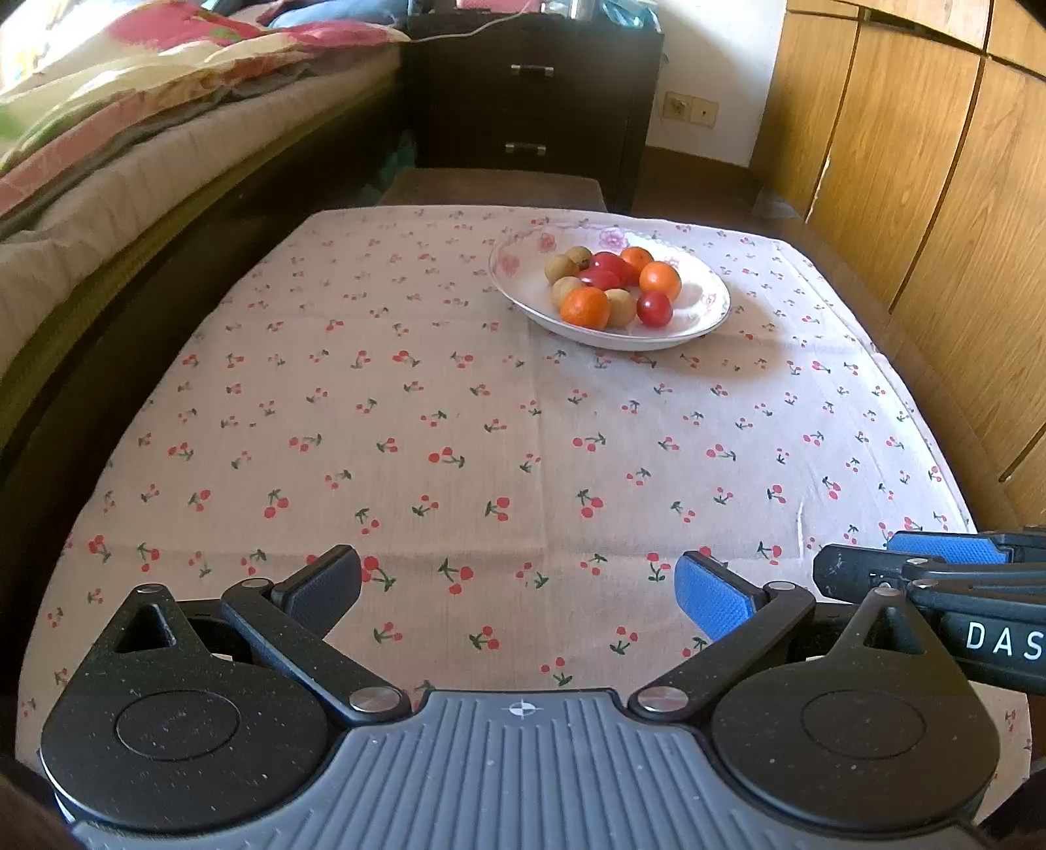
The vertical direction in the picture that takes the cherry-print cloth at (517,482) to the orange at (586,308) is up.
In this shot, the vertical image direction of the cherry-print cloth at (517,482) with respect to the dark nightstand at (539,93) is down.
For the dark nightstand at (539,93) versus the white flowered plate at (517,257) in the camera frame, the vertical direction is up.
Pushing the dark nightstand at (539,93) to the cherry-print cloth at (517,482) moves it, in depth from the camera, closer
